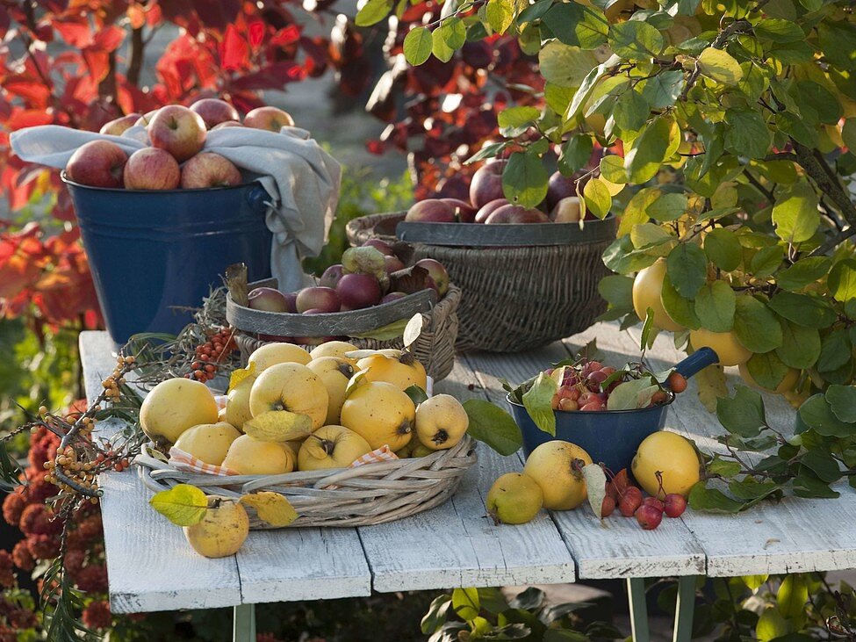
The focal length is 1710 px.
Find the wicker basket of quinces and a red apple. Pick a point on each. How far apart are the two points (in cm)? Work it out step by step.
Wicker basket of quinces: pixel (315, 436), depth ~ 179.5 cm
Red apple: pixel (97, 164), depth ~ 239.2 cm
Offset in the image plane ~ 49.6 cm
Depth offset = 239.2 - 179.5 = 59.7 cm
Total distance = sqrt(offset in the image plane**2 + depth offset**2) = sqrt(49.6**2 + 59.7**2) = 77.6 cm
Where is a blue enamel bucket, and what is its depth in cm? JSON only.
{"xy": [607, 425], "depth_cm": 188.5}
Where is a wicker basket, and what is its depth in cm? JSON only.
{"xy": [340, 501], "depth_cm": 177.5}
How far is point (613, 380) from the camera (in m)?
1.94
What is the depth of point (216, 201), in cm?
240.6
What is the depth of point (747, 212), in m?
2.41
